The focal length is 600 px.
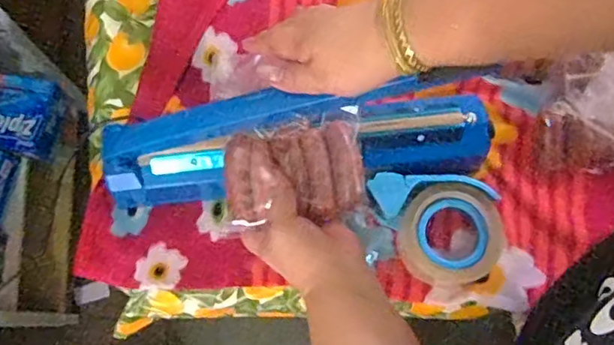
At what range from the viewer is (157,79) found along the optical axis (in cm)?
65.9

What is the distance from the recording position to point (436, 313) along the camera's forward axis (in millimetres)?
647

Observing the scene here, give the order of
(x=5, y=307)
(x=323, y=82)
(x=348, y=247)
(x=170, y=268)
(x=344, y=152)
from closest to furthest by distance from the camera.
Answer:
(x=323, y=82), (x=348, y=247), (x=344, y=152), (x=170, y=268), (x=5, y=307)

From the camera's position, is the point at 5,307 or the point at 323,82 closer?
the point at 323,82

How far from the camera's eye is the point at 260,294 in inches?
24.97

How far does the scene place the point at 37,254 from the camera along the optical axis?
1045 mm

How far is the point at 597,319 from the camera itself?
0.866ft

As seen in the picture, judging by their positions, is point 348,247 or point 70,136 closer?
point 348,247

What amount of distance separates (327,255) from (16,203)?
748mm

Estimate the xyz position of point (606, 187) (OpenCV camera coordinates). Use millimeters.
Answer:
(328, 17, 655)

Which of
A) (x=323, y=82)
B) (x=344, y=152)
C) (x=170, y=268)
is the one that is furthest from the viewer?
(x=170, y=268)

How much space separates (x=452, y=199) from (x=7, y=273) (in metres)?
0.77

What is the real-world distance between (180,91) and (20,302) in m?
0.57

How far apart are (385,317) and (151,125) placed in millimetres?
274

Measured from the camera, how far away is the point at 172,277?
0.62 metres

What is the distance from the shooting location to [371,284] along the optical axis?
47.9cm

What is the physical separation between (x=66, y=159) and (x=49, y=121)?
7.2 cm

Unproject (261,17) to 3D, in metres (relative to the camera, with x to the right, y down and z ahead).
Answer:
(-0.048, -0.164, 0.631)

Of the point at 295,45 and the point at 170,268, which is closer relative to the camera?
the point at 295,45

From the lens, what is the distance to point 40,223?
1.06 metres

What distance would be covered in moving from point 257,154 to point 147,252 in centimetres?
17.2

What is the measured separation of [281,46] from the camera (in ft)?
1.56

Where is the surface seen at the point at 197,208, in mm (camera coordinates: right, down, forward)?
(-120, 40, 655)
